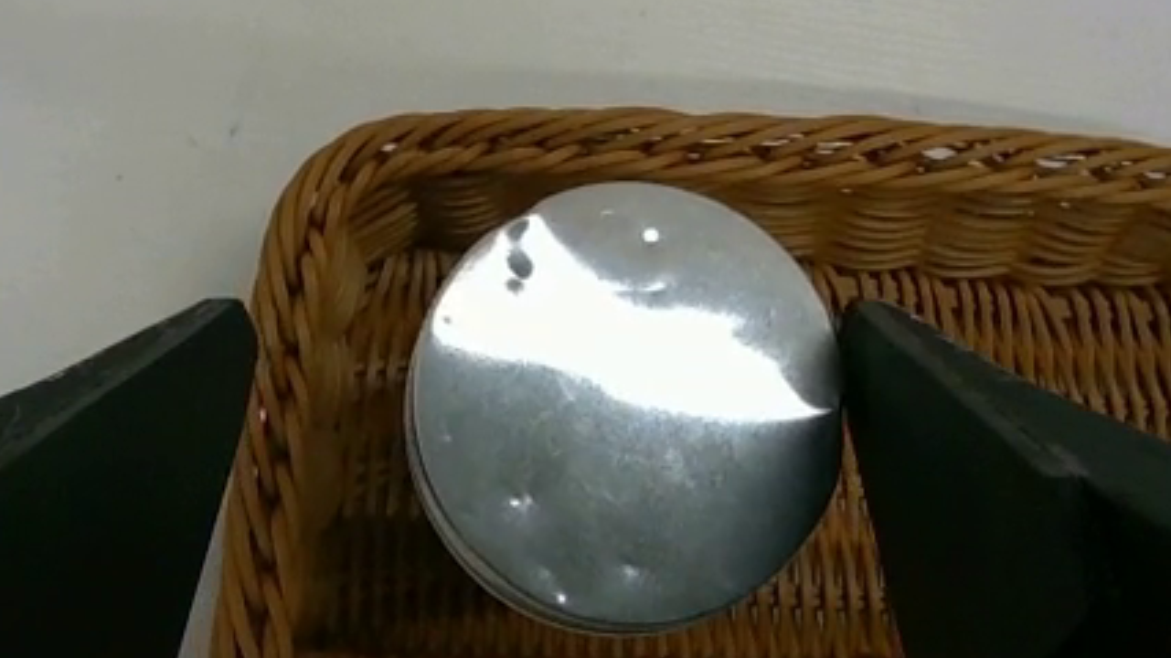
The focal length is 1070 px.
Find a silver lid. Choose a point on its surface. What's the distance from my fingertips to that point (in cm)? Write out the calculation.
Where the fingertips would meet: at (541, 326), depth ≈ 14.9 cm
Silver lid: at (623, 407), depth ≈ 13.2 cm
Forward = object depth − fingertip depth = 13.2 − 14.9 = -1.7 cm
Right of the fingertips ≈ 1.1 cm
Down from the fingertips ≈ 0.8 cm
Distance = √(forward² + right² + down²) = √((-1.7)² + 1.1² + 0.8²) = 2.2 cm
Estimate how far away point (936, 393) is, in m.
0.109
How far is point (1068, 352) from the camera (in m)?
0.301
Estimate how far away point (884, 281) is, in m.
0.300
